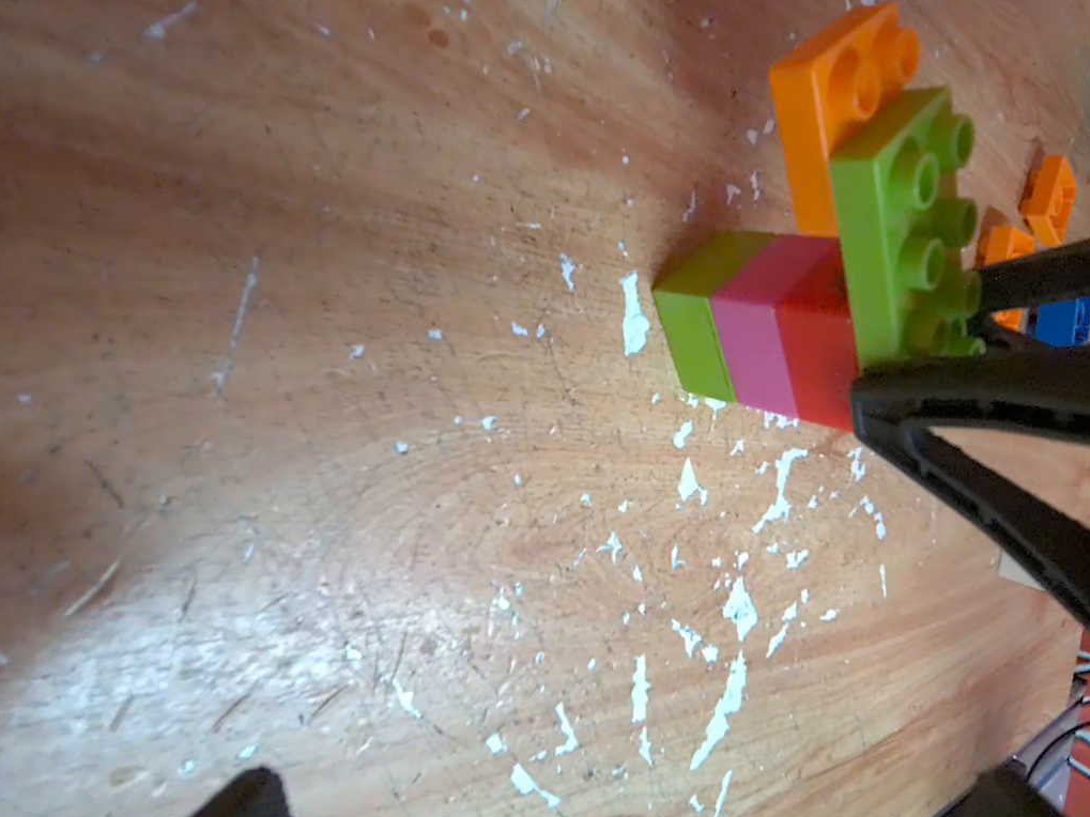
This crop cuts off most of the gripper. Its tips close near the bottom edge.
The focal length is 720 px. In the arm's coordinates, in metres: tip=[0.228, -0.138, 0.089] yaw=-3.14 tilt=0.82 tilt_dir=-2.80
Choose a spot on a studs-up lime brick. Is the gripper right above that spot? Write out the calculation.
Studs-up lime brick: at (908, 224)
Where the gripper would land: (364, 601)
Offset right in the picture ≈ 0.086 m
Offset up in the picture ≈ 0.070 m
Picture right, in the arm's axes = (cos(yaw), sin(yaw)) = (cos(-3.14), sin(-3.14)) = (-1.000, -0.002)
Picture up, in the arm's axes = (-sin(yaw), cos(yaw)) = (0.002, -1.000)
Move = offset right × picture right + offset up × picture up = 0.086 × (-1.000, -0.002) + 0.070 × (0.002, -1.000) = (-0.086, -0.070) m
Target = tip + move = (0.228, -0.138) + (-0.086, -0.070) = (0.142, -0.208) m
Distance to move = √((-0.086)² + (-0.070)²) = 0.111 m
Lined up (within 0.02 m)? 0.111 ≥ 0.02, so no
